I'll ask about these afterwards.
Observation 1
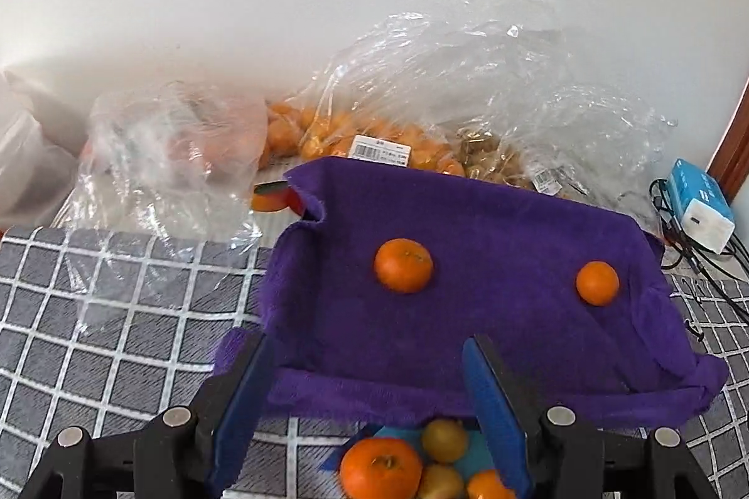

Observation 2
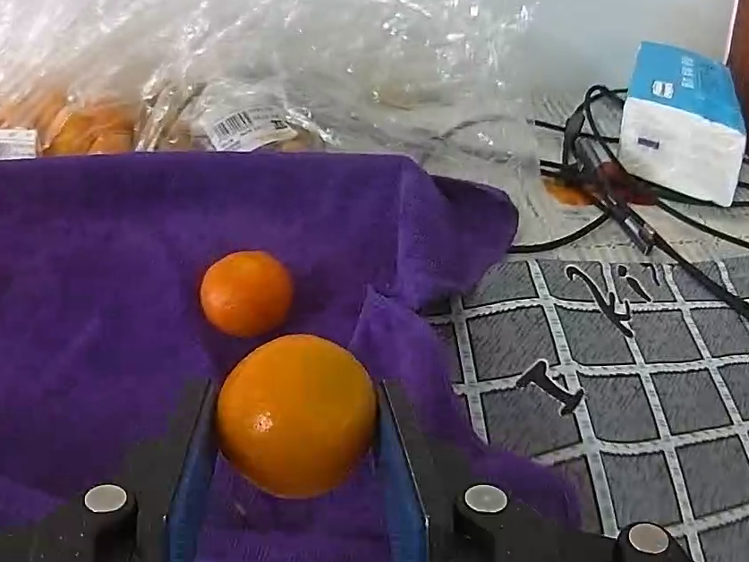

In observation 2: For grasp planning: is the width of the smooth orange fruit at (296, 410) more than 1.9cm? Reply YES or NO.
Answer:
YES
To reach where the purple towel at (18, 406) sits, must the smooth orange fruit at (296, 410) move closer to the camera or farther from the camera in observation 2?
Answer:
farther
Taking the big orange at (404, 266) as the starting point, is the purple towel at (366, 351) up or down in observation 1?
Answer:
down
